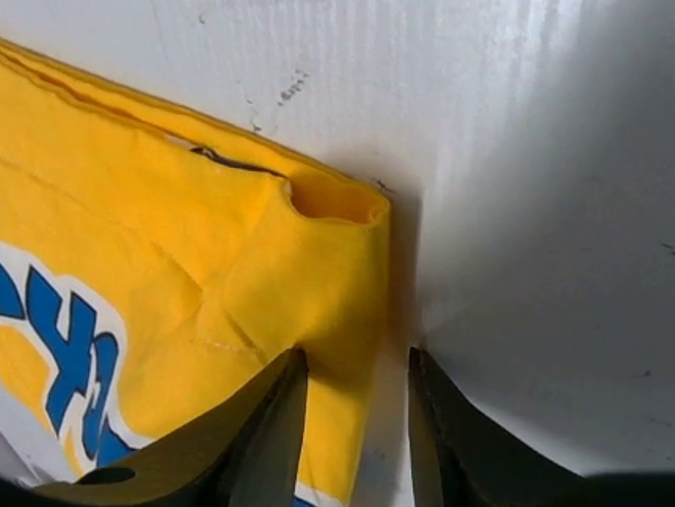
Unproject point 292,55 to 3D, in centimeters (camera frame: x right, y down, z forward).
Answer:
(-0.8, -3.6, 11.7)

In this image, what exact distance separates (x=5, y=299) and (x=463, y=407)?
0.235m

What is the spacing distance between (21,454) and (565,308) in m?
0.880

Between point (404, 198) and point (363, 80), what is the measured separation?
2.3 centimetres

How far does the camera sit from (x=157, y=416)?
0.174 m

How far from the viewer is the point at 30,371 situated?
11.47 inches

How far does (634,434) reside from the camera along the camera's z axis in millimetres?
114

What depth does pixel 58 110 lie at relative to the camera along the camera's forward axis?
17.4 centimetres

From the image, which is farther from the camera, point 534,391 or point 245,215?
point 245,215

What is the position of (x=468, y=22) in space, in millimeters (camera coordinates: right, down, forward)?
(19, -34, 91)

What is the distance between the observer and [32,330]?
27.5 cm

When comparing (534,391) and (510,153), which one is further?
(534,391)

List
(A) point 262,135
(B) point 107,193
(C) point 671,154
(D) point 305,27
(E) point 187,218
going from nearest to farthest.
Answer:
(C) point 671,154, (D) point 305,27, (A) point 262,135, (E) point 187,218, (B) point 107,193

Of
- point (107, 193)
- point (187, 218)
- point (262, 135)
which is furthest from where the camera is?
point (107, 193)

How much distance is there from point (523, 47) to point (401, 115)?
0.026m

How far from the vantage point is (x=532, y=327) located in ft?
0.380

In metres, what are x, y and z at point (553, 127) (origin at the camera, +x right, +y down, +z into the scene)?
(0.032, -0.019, 0.091)

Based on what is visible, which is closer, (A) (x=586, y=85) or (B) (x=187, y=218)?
(A) (x=586, y=85)

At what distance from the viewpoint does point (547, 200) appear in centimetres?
9.9

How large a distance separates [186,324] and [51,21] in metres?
0.083

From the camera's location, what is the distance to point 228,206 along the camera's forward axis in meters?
0.151

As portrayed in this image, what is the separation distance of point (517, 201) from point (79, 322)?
20.0 centimetres

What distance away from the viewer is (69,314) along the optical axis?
0.251m
